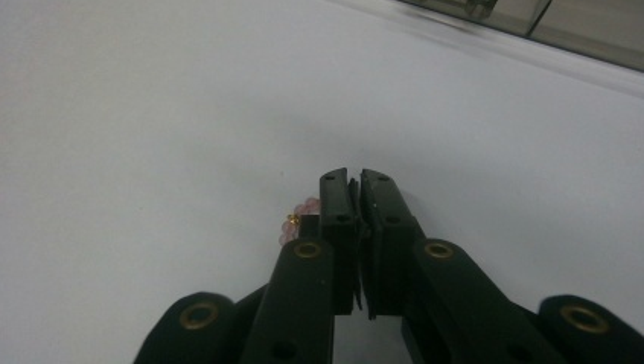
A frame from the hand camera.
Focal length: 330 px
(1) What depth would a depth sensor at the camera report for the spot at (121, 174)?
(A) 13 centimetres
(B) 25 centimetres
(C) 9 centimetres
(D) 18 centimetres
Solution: A
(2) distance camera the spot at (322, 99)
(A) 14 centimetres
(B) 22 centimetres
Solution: A
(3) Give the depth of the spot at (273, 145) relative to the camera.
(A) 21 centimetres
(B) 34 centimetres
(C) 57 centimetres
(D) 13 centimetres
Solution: D
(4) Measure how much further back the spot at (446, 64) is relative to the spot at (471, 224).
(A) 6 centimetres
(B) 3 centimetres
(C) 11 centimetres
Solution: B
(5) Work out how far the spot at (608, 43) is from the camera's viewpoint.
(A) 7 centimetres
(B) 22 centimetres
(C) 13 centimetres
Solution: C
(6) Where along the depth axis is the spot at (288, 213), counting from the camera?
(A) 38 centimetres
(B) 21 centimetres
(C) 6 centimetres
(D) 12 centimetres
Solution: D
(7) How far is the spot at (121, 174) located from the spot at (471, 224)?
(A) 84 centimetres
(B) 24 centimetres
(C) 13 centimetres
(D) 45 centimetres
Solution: C
